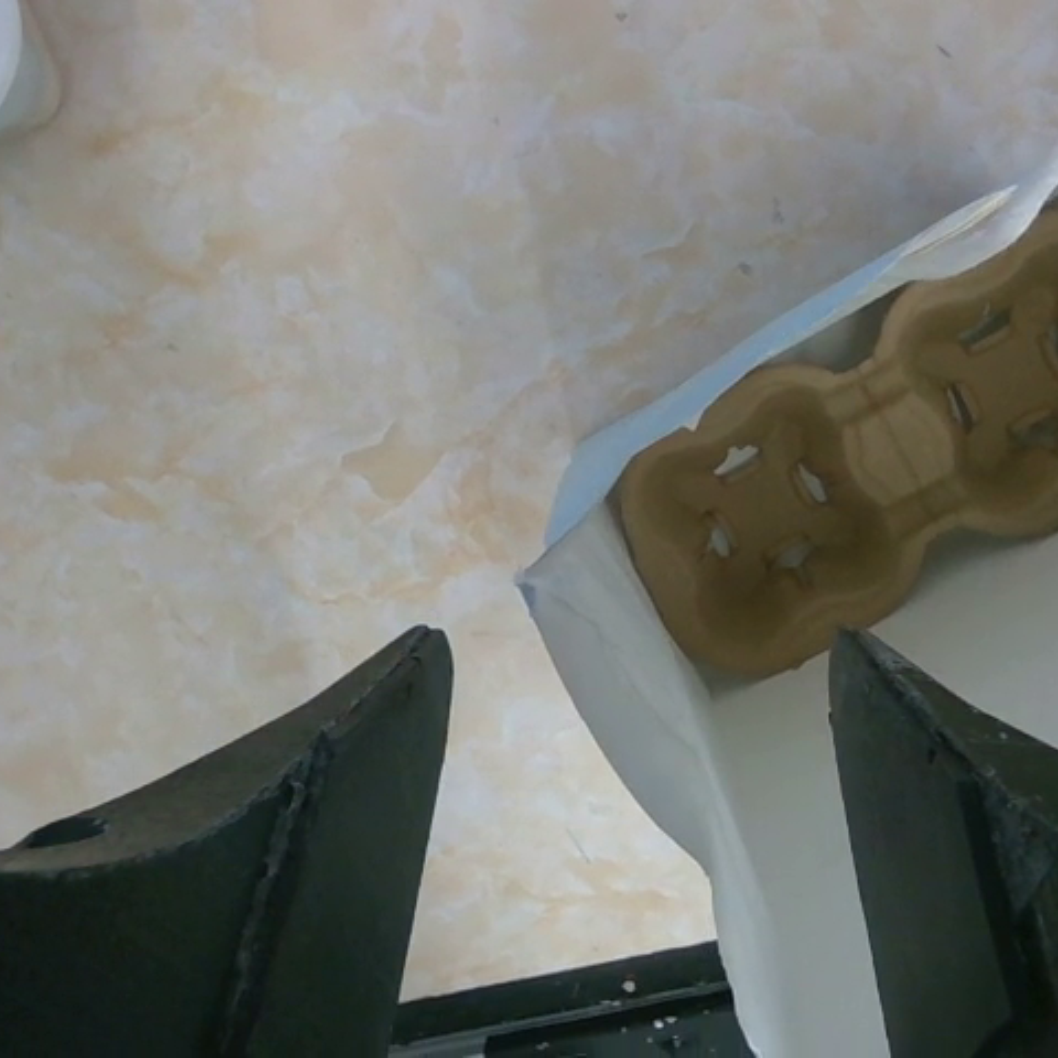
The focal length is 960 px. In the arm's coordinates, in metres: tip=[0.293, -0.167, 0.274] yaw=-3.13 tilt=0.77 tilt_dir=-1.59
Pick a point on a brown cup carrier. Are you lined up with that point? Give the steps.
Brown cup carrier: pixel (1021, 406)
Spot straight below the gripper: (619, 521)
Offset right in the image ≈ 0.162 m
Offset up in the image ≈ 0.045 m
Image right, in the arm's axes = (cos(yaw), sin(yaw)) = (cos(-3.13), sin(-3.13)) = (-1.000, -0.012)
Image up, in the arm's axes = (-sin(yaw), cos(yaw)) = (0.012, -1.000)
Move = offset right × image right + offset up × image up = 0.162 × (-1.000, -0.012) + 0.045 × (0.012, -1.000) = (-0.161, -0.047) m
Target = tip + move = (0.293, -0.167) + (-0.161, -0.047) = (0.132, -0.214) m
Length of the move = √((-0.161)² + (-0.047)²) = 0.168 m
Lined up (within 0.02 m)? 0.168 ≥ 0.02, so no
